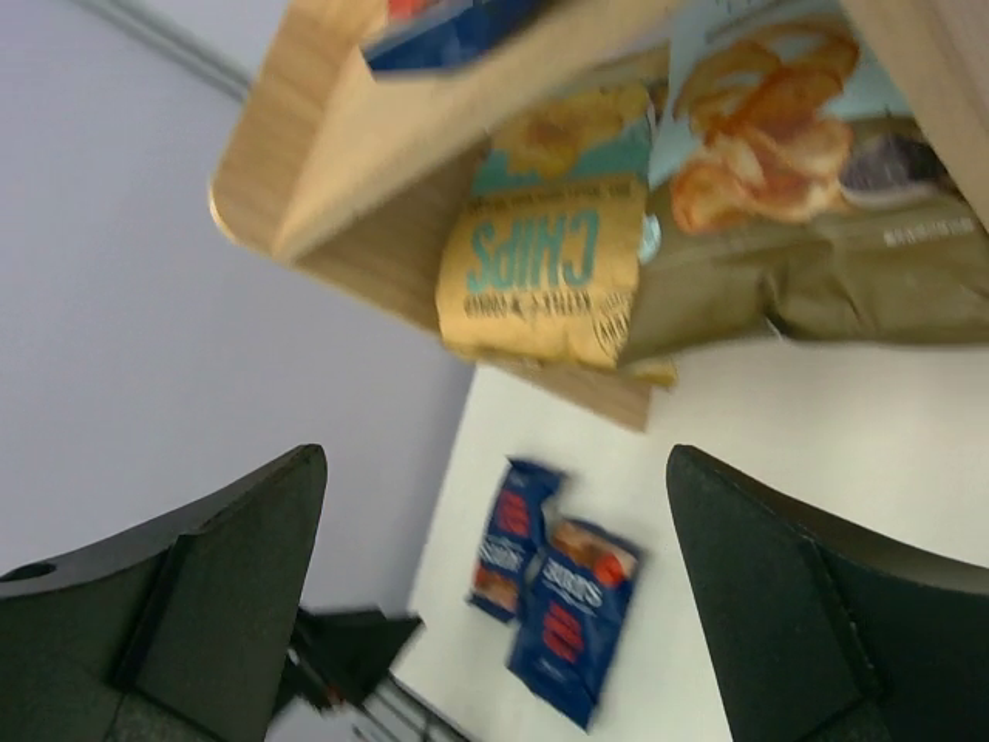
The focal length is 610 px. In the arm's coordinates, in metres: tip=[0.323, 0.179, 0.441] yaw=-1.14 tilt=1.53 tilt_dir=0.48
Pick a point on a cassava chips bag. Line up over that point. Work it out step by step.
Cassava chips bag: at (815, 223)
Spot straight below the gripper: right of the image
Gap right in the image ≈ 0.054 m (measured parallel to the ground, though from here the point appears left of the landing spot)
Gap up in the image ≈ 0.153 m
Image right, in the arm's axes = (cos(yaw), sin(yaw)) = (cos(-1.14), sin(-1.14)) = (0.418, -0.909)
Image up, in the arm's axes = (-sin(yaw), cos(yaw)) = (0.909, 0.418)
Move = gap right · image right + gap up · image up = 0.054 · (0.418, -0.909) + 0.153 · (0.909, 0.418) = (0.162, 0.015) m
Goal = tip + move = (0.323, 0.179) + (0.162, 0.015) = (0.485, 0.194) m
Length of the move = √(0.162² + 0.015²) = 0.163 m
Lined up before the move (within 0.02 m)? 0.163 ≥ 0.02, so no
